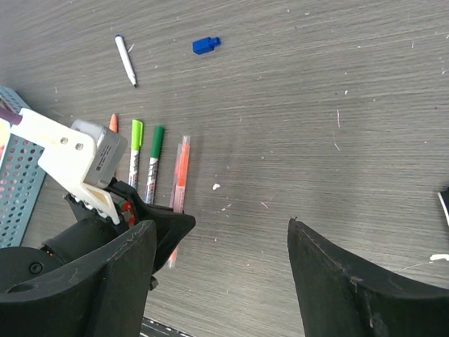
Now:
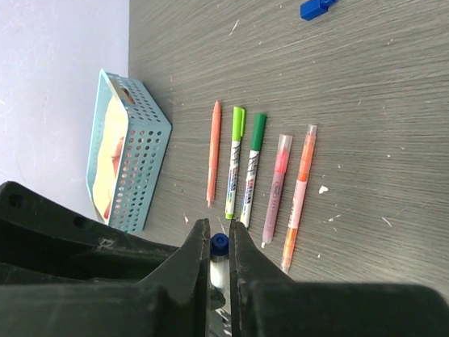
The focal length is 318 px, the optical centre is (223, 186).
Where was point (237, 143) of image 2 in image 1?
[136, 152]
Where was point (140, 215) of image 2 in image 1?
[16, 233]
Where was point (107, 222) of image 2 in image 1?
out of view
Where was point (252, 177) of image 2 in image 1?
[152, 181]
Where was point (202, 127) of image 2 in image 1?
hidden
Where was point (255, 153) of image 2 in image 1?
[155, 160]
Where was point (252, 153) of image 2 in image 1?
[152, 160]
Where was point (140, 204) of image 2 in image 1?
[17, 220]
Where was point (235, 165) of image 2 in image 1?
[135, 171]
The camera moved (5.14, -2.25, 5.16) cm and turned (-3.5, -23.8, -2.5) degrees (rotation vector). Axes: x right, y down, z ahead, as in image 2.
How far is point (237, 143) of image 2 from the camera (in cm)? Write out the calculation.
In image 1: (136, 152)
Lens distortion: small
Without the rotation = (136, 152) rotated by (3.5, 23.8, 2.5) degrees = (272, 132)
Parallax in x = 272 − 237 = 35 px
Pixels from centre = 272 − 223 = 49 px
Depth = (focal length × move right − pixels from centre × move ahead) / parallax = (318 × 5.14 − 49 × 5.16) / 35 = (1634.52 − 252.84) / 35 = 1381.68 / 35 = 39.5 cm
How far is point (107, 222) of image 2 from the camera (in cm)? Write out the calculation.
In image 1: out of view, so can't triangulate
Depth ≈ 62.0 cm
